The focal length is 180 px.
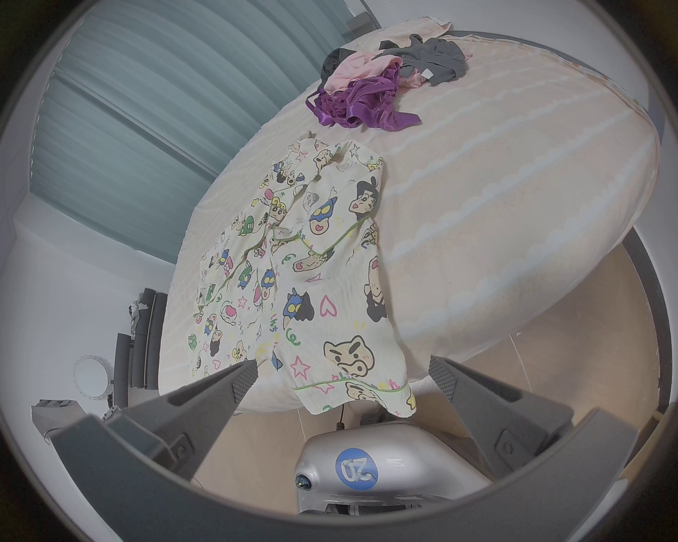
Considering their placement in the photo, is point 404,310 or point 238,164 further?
point 238,164

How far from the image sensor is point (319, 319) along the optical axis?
189 millimetres

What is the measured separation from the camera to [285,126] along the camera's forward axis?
24.80 inches

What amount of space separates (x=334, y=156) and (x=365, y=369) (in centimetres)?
32.1

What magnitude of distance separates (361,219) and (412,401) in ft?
0.664

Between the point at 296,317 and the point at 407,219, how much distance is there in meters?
0.169

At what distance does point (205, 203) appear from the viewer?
100.2 cm

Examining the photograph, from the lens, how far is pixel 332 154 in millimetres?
285

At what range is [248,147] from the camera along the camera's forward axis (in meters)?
0.896

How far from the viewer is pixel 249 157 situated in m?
0.763

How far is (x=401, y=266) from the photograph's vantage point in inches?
7.05

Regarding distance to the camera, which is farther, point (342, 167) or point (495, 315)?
point (342, 167)

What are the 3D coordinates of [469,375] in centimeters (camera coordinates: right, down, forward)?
(5.6, 4.5, 6.1)

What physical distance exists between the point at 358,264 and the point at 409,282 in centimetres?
5.3

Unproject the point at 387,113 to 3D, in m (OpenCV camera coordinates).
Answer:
(0.088, -0.284, 0.260)

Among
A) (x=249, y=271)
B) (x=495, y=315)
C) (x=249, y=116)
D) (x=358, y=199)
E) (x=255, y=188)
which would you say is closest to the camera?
(x=495, y=315)

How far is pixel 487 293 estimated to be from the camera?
13.0cm

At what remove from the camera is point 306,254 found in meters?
0.246

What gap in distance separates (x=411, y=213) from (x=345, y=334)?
0.490 ft

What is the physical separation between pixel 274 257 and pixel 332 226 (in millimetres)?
106

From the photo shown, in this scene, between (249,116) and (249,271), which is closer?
(249,271)

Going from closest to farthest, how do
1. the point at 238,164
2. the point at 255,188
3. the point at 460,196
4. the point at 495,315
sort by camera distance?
1. the point at 495,315
2. the point at 460,196
3. the point at 255,188
4. the point at 238,164

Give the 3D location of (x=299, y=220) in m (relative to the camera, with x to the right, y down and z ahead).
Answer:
(-0.065, -0.085, 0.300)
